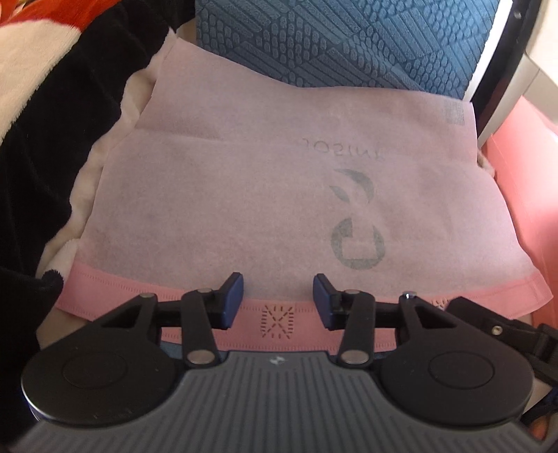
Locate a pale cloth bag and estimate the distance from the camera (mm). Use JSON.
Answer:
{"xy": [265, 195], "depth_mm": 179}

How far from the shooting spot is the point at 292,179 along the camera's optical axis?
18.8 cm

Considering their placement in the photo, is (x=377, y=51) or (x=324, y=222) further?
(x=377, y=51)

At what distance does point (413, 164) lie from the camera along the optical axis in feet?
0.722

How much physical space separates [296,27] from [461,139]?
0.215 metres

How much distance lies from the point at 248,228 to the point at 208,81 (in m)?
0.157

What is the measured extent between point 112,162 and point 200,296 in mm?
152

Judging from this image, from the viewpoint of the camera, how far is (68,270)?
4.96 inches

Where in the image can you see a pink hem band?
(279,317)

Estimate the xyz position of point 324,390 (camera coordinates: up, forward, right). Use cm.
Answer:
(-3.6, 5.0, 0.9)

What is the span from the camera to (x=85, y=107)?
13.3cm

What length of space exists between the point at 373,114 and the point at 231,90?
0.140 m

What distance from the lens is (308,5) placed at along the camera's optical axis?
0.631 feet

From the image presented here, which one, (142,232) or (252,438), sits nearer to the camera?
(252,438)

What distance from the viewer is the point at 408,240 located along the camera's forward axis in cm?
17.9

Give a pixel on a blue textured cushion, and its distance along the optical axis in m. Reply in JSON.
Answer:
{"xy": [349, 45], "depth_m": 0.225}

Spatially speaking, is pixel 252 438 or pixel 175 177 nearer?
pixel 252 438

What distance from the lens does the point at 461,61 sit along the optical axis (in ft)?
0.702

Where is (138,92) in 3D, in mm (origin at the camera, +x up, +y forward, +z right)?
(125, 191, -135)

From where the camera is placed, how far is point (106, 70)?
0.142 metres
